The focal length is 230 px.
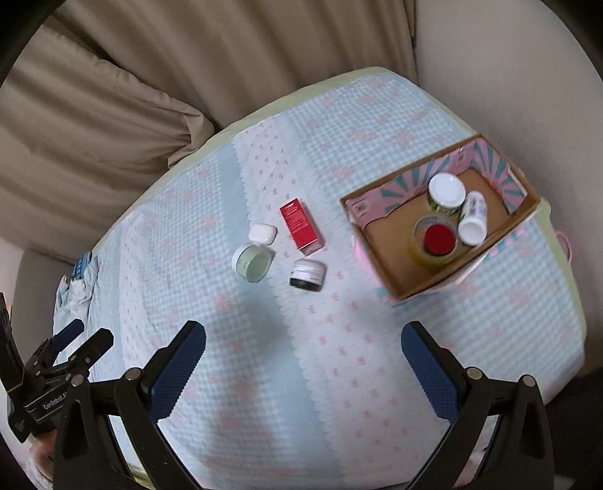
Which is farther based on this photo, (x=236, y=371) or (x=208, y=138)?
(x=208, y=138)

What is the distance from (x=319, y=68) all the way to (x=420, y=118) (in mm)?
489

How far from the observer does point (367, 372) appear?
32.6 cm

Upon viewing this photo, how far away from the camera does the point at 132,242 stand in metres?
0.68

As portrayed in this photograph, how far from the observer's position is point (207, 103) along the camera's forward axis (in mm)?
630

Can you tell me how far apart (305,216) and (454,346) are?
34.6cm

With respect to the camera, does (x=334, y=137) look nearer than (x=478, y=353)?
No

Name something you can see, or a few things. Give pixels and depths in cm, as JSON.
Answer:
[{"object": "cardboard box", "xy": [392, 264], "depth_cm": 36.7}, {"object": "small white case", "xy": [262, 233], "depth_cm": 47.1}, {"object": "red box", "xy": [300, 225], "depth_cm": 41.9}, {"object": "red-lidded jar", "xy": [438, 239], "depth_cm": 31.8}]

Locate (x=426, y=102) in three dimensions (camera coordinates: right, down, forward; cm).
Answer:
(33.1, -40.8, 44.1)

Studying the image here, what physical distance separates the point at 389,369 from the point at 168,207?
0.74 m

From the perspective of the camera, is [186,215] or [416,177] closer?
[416,177]

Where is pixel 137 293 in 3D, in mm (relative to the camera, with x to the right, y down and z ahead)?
(-508, 115, 579)

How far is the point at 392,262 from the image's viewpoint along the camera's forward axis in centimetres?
36.8

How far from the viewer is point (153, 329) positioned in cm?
51.0

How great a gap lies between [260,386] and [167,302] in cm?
33.2

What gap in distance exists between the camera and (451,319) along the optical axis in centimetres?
30.3

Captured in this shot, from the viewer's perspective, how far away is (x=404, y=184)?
0.34 m

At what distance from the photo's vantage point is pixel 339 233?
0.43 metres
